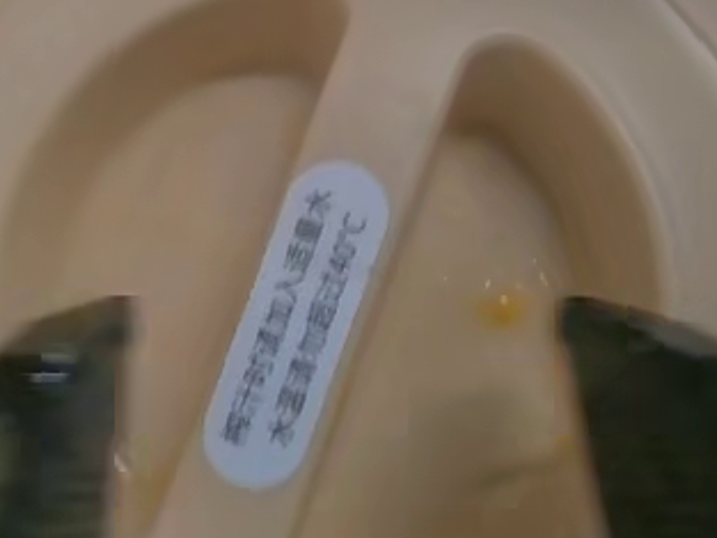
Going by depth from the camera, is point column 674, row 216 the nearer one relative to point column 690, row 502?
No.

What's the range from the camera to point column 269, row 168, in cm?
12.2 centimeters, roughly.

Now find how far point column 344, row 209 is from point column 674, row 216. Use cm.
About 3.9 centimeters, straight-line.

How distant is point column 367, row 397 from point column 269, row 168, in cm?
~3.3 centimeters

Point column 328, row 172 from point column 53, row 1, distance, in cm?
Around 4.5 centimeters.

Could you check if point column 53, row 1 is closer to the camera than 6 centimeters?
No.

